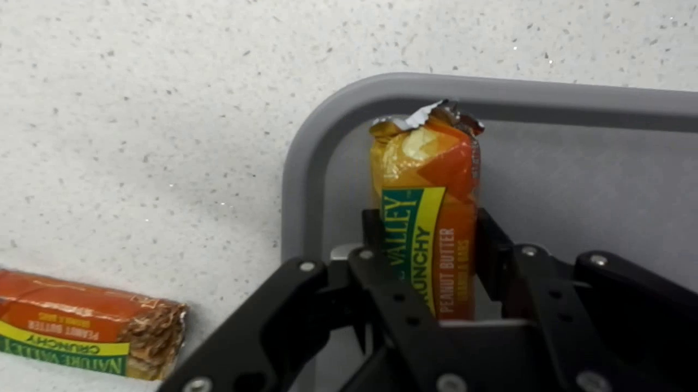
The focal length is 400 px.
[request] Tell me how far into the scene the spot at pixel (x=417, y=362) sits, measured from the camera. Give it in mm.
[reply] 74
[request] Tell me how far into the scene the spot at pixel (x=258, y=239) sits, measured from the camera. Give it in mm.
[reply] 221
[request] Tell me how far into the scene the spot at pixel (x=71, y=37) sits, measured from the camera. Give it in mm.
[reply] 189
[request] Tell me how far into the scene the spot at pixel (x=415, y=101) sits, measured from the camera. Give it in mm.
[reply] 187
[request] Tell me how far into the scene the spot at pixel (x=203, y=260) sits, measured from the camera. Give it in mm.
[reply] 224
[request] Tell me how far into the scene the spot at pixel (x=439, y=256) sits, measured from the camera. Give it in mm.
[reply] 151
